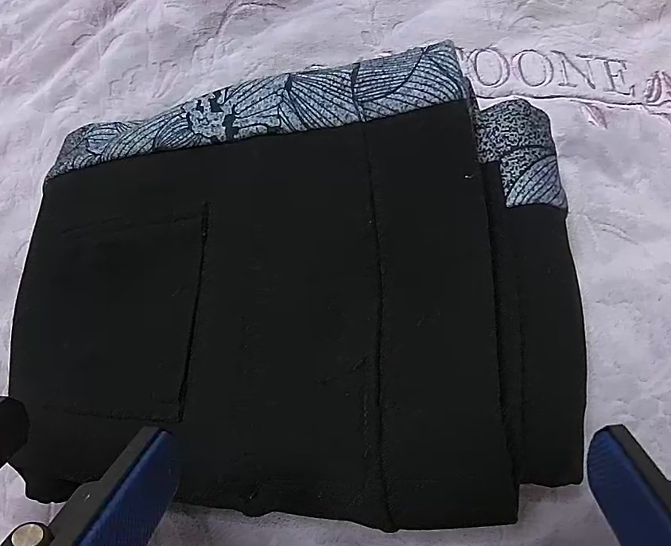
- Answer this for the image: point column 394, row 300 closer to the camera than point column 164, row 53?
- Yes.
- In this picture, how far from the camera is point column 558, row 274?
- Roughly 16.3 cm.
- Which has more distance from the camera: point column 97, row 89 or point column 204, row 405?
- Point column 97, row 89.
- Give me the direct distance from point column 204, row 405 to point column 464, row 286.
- Roughly 10.3 cm.
